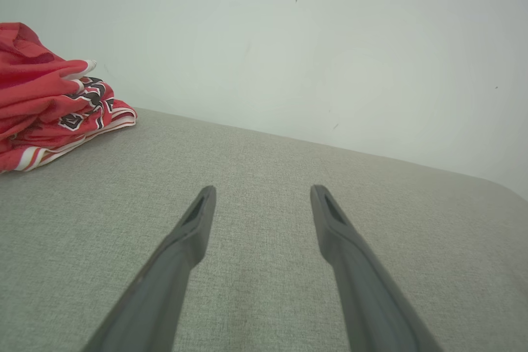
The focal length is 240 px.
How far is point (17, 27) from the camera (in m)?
0.23
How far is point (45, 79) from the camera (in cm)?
23.5
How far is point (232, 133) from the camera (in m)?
0.44
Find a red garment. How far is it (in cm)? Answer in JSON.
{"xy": [28, 109], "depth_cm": 22.6}
